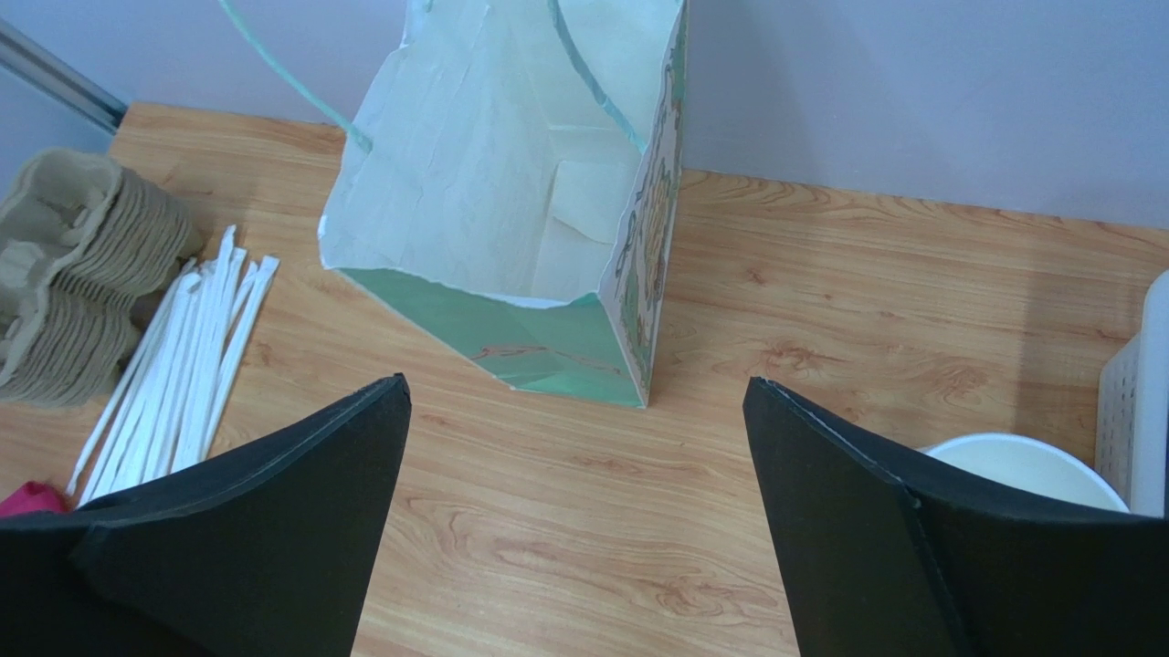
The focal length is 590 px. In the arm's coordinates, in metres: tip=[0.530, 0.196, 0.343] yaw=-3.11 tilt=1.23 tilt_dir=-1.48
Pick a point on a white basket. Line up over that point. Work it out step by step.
White basket: at (1118, 453)
Going straight down, the gripper lands at: (650, 487)
Offset right in the image ≈ 0.286 m
Offset up in the image ≈ 0.009 m
Image right, in the arm's axes = (cos(yaw), sin(yaw)) = (cos(-3.11), sin(-3.11)) = (-1.000, -0.032)
Image up, in the arm's axes = (-sin(yaw), cos(yaw)) = (0.032, -1.000)
Move = offset right · image right + offset up · image up = 0.286 · (-1.000, -0.032) + 0.009 · (0.032, -1.000) = (-0.286, -0.018) m
Goal = tip + move = (0.530, 0.196) + (-0.286, -0.018) = (0.244, 0.178) m
Distance to move = √((-0.286)² + (-0.018)²) = 0.287 m
Lined up already (within 0.02 m)? 0.287 ≥ 0.02, so no
